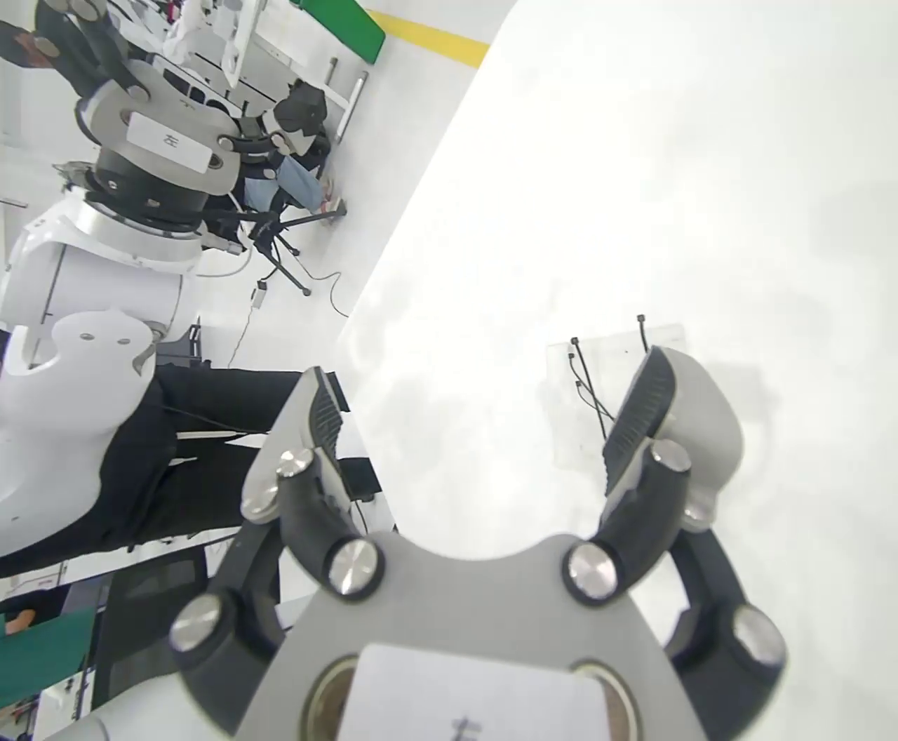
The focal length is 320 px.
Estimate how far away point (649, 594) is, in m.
0.211
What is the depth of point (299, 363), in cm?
223.9
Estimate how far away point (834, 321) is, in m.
0.174
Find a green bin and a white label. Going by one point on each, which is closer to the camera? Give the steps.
Green bin: at (344, 19), depth: about 185.1 cm
White label: at (407, 695), depth: about 4.4 cm
Compare the depths: 4.4 < 185.1
Answer: white label
